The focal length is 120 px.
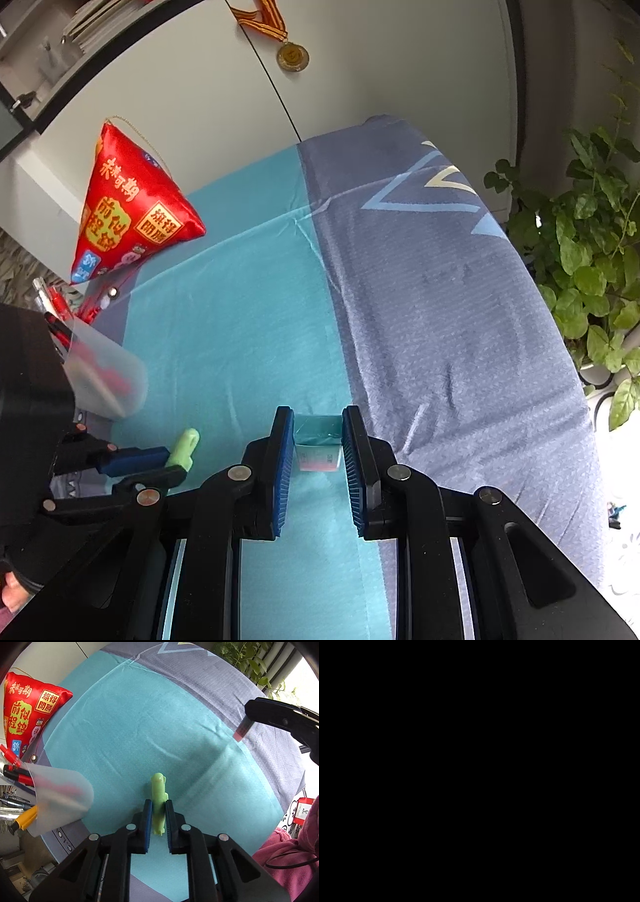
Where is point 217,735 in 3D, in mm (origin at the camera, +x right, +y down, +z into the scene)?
(74, -48, 140)

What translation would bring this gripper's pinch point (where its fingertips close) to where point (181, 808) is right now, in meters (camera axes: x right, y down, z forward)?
(0.026, 0.007, 0.008)

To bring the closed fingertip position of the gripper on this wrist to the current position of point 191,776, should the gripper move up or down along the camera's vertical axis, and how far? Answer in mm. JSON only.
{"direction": "up", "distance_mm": 31}

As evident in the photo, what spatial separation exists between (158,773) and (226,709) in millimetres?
138

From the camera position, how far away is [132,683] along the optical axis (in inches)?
6.18

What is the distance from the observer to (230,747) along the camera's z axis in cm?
13.7

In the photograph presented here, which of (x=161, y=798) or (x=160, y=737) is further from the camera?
(x=160, y=737)

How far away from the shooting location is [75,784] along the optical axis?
0.417ft

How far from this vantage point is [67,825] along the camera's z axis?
0.152 metres

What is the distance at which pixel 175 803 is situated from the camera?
0.140m

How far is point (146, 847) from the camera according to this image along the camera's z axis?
64 mm

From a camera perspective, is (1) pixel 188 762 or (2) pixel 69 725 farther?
(2) pixel 69 725

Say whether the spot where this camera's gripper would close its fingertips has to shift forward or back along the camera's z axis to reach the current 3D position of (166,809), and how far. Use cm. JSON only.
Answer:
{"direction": "back", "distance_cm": 2.9}

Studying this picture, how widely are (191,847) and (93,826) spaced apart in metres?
0.152

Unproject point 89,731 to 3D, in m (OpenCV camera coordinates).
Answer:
(-0.108, -0.062, 0.158)

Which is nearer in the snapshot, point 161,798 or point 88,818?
point 161,798

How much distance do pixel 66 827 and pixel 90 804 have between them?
8.2 cm

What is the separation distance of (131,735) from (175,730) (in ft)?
0.186

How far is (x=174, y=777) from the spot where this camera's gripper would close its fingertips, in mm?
35

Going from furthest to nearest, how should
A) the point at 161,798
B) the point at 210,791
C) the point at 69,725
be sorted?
the point at 69,725 > the point at 210,791 > the point at 161,798

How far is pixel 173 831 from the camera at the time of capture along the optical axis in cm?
7.3

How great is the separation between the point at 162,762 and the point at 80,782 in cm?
11.4

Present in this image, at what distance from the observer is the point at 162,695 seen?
0.152 meters

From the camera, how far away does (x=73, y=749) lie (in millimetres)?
159

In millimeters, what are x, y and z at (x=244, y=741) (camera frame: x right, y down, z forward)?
(117, -43, 135)

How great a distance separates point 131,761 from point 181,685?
0.136 m

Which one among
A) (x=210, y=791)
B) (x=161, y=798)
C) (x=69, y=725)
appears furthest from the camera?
(x=69, y=725)
